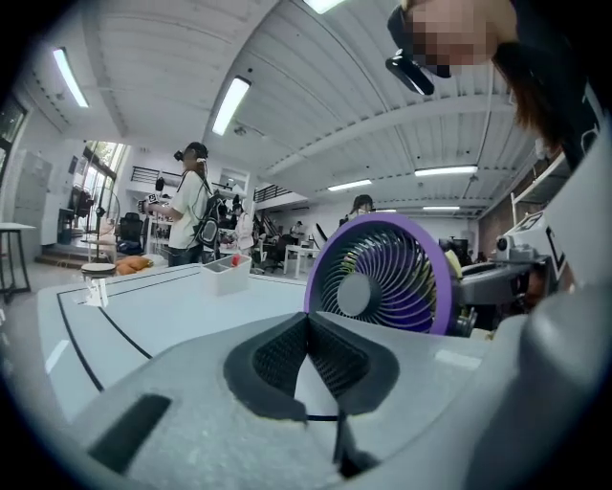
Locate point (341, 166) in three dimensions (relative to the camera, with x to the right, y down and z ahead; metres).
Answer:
(0.872, -1.804, 3.293)

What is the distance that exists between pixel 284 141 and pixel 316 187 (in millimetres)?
2307

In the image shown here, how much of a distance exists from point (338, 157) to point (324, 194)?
1895 mm

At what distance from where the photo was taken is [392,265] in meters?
0.113

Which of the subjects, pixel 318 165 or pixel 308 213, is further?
pixel 308 213

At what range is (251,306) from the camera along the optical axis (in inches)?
11.84

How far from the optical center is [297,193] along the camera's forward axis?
4.713 m

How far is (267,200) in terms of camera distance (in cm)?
532.6

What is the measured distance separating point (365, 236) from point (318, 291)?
0.289ft

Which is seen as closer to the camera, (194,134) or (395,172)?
(194,134)

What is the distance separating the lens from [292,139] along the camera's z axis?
2.508m

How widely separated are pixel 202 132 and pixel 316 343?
3329mm

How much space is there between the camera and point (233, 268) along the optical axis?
13.68 inches

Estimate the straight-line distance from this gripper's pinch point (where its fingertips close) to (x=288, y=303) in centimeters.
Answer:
26.5

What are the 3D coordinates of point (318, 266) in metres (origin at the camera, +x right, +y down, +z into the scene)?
(0.015, 0.034, 0.174)

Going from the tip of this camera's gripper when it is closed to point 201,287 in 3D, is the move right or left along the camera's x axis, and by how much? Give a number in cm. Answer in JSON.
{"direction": "left", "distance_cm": 30.7}

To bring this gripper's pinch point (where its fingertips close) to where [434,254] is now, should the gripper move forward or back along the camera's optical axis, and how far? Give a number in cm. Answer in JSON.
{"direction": "back", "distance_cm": 3.1}

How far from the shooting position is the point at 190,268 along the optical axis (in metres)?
0.489

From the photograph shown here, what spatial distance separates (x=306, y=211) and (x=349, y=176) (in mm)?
2074

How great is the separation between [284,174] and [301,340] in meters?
4.480

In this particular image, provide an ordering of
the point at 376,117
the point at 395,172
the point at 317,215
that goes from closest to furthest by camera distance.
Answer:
the point at 376,117, the point at 395,172, the point at 317,215

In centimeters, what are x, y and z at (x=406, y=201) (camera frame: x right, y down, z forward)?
(354.5, -132.9, 442.5)

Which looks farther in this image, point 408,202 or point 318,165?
point 408,202

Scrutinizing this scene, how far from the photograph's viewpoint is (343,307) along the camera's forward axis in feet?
0.398

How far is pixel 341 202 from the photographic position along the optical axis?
487.0cm

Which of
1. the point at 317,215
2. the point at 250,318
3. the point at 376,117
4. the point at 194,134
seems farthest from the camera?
the point at 317,215

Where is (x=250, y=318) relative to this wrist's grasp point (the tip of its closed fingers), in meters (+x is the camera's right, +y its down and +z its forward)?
(-0.118, 0.102, 0.142)
